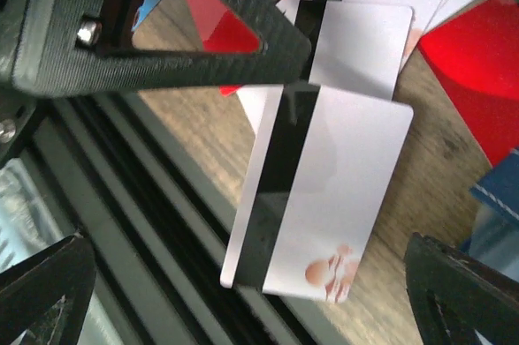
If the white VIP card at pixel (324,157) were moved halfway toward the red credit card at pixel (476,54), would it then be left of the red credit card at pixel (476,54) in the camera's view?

yes

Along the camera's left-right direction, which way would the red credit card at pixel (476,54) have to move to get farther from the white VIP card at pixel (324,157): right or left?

right

